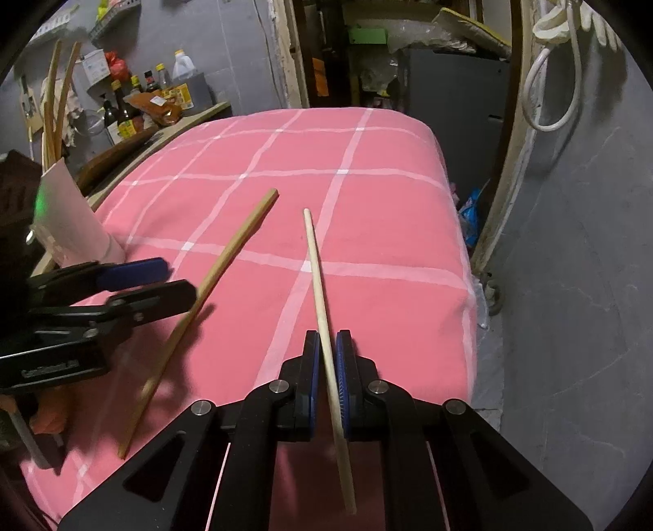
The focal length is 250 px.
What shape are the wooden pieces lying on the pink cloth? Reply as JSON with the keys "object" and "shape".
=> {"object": "wooden sticks", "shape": "long, thin and straight"}
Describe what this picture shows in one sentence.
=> A black two-fingered gripper reaches over a pink checked cloth with wooden sticks on it, with a white container, bottles and another black gripper off to the left.
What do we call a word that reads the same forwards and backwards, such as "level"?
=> It is called a palindrome.
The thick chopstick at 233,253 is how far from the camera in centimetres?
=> 17.5
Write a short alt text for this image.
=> Black gripper jaws over wooden sticks on a pink checked tablecloth.
